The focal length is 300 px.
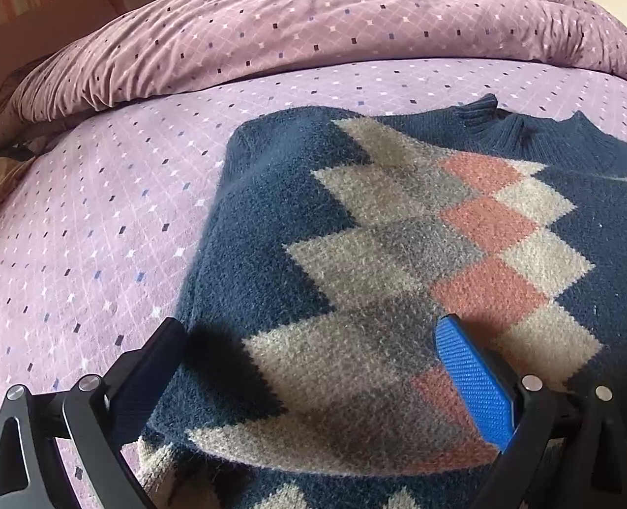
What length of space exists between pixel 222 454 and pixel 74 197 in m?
0.373

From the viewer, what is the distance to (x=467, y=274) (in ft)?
0.394

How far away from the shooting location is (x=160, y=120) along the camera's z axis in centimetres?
35.7

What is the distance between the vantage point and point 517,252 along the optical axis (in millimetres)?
122

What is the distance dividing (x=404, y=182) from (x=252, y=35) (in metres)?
0.372

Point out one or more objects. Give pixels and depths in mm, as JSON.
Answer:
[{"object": "rumpled duvet", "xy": [356, 14], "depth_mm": 323}, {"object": "lilac dotted sheet", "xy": [75, 235], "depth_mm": 248}, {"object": "navy sweater", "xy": [258, 264], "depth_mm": 120}]

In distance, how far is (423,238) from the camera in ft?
0.431

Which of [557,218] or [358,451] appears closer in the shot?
[358,451]

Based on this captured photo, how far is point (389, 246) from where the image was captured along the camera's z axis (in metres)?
0.127

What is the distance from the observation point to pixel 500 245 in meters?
0.125

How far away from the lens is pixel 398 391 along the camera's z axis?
0.095m

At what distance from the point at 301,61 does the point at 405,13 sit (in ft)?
0.561

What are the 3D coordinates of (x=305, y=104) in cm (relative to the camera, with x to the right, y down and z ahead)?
(-0.8, -16.1, 29.9)

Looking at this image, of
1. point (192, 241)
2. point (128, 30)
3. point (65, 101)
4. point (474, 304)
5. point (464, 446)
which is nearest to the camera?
point (464, 446)

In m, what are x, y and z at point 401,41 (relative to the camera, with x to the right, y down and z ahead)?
(0.125, -0.295, 0.337)

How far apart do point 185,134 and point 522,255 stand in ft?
1.145

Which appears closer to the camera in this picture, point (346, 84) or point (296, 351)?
point (296, 351)

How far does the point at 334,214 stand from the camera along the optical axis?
0.429ft
